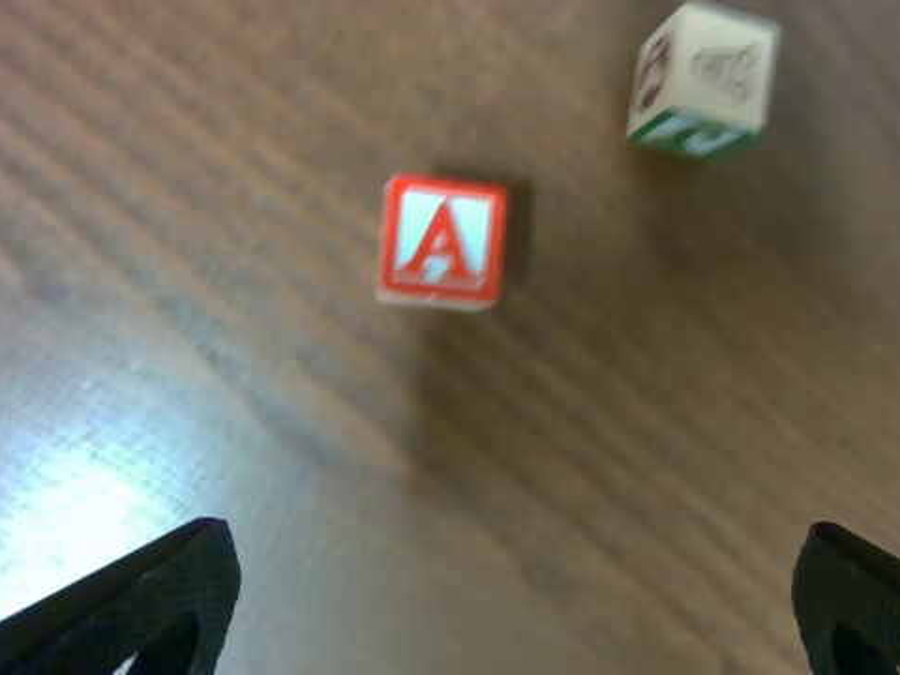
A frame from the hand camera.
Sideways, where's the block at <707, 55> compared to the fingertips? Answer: Right by 2.2 inches
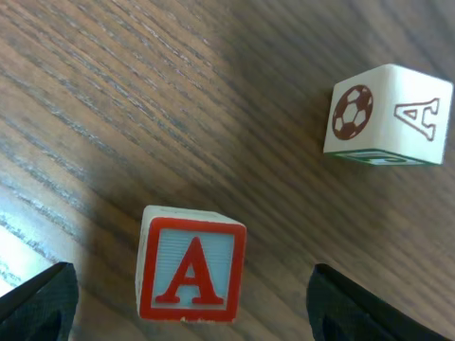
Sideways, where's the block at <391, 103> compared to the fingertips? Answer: Right by 2.8 inches
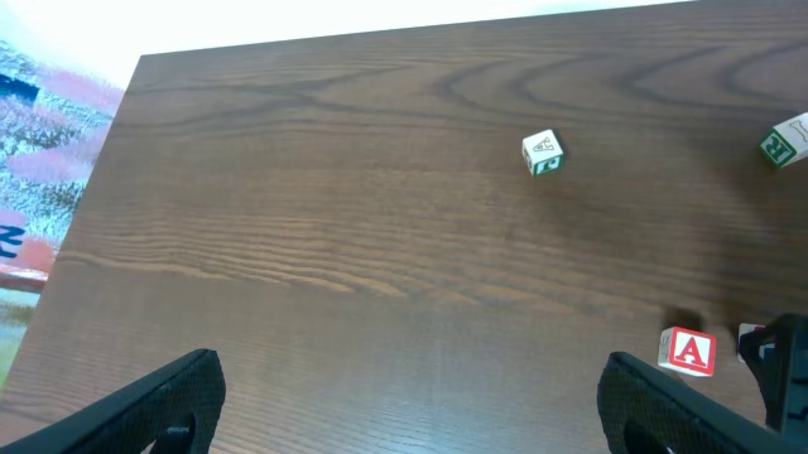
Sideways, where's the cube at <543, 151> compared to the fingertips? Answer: Right by 5.2 inches
